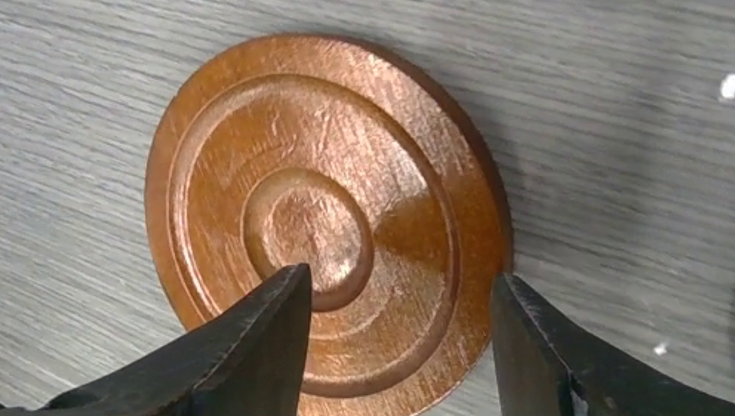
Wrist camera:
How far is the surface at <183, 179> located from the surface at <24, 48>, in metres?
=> 0.082 m.
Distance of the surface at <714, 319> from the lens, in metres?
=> 0.140 m.
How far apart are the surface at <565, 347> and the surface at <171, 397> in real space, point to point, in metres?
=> 0.056 m.
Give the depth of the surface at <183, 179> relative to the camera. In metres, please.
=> 0.185 m.
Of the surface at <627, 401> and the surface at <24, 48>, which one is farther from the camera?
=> The surface at <24, 48>.
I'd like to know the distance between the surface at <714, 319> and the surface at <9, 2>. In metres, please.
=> 0.229 m.
